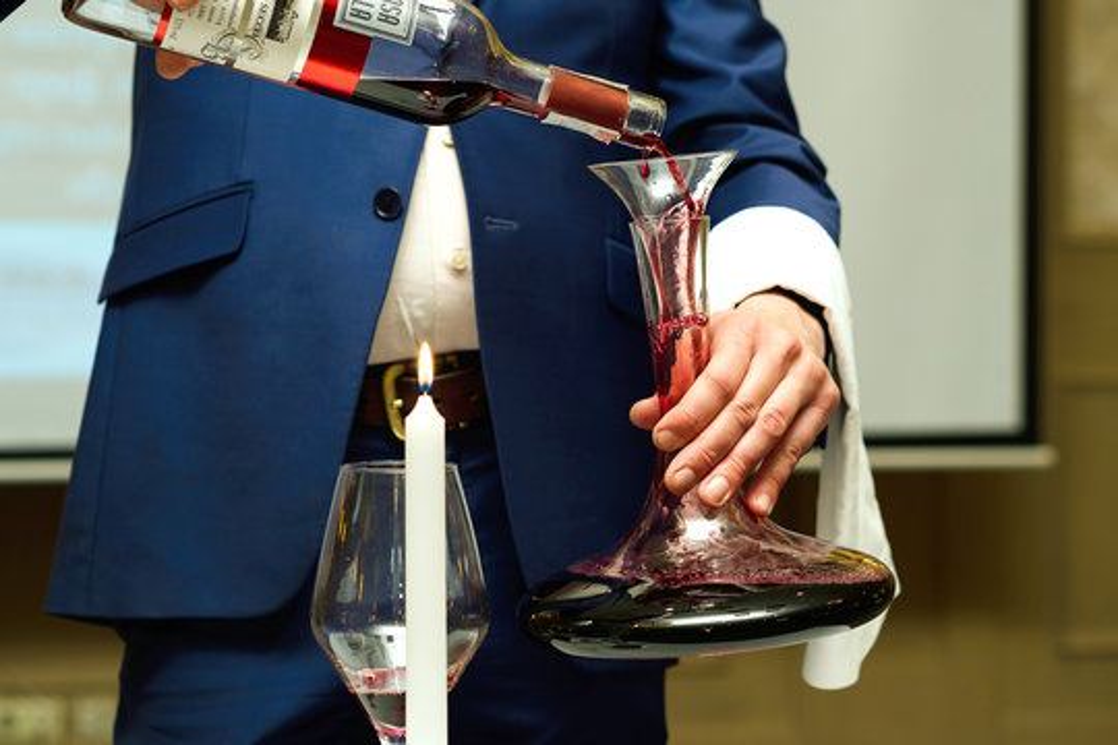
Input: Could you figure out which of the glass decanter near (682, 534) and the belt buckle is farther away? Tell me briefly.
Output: The belt buckle is more distant.
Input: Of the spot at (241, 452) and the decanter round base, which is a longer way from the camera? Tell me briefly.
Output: The spot at (241, 452) is more distant.
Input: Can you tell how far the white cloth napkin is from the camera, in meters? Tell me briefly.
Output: Approximately 1.32 meters.
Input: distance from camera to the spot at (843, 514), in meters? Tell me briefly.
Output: It's roughly 1.34 meters from the lens.
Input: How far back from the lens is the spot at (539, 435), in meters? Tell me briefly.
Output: Its depth is about 1.46 meters.
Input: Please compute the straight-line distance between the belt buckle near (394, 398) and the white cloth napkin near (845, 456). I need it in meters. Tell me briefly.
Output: Estimated: 0.34 meters.
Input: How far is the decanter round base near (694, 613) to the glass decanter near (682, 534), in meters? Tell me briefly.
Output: They're about 0.10 meters apart.
